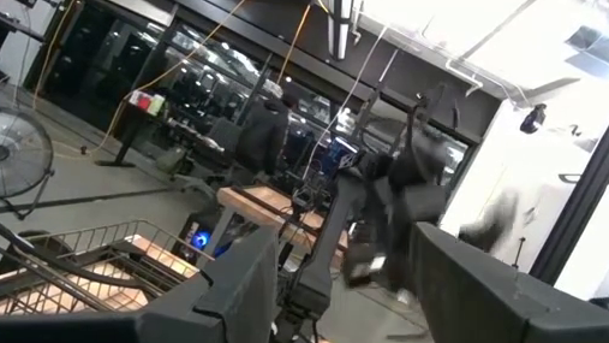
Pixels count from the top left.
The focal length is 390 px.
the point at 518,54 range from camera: 12.6 feet.
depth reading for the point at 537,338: 0.2 feet.
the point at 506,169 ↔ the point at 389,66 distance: 5.9 feet.
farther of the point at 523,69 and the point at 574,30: The point at 523,69.
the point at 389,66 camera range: 15.4 feet.
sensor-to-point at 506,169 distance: 14.2 feet.
